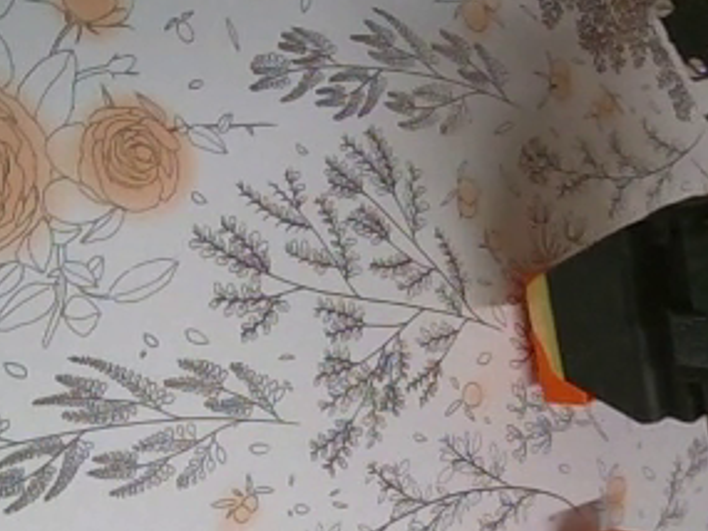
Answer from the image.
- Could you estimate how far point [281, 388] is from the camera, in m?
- about 0.281 metres
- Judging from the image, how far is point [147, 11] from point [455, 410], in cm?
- about 15.3 centimetres
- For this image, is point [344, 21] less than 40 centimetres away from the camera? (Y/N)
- Y
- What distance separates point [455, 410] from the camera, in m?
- about 0.324 metres
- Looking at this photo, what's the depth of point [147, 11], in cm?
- about 26.4 centimetres
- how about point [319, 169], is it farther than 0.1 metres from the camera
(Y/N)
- Y
